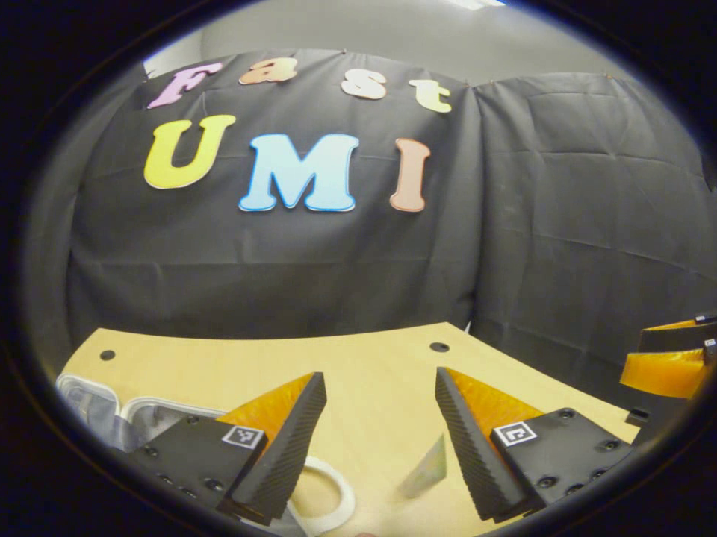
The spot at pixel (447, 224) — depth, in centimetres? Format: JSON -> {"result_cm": 90.1}
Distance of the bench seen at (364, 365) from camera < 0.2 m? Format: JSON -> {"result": false}
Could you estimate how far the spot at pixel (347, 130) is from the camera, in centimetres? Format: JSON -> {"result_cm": 77.2}
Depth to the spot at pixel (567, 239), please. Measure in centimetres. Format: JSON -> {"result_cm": 66.3}
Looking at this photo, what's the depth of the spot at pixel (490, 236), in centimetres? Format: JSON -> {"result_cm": 88.3}
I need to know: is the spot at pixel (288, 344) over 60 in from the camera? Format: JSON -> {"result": false}
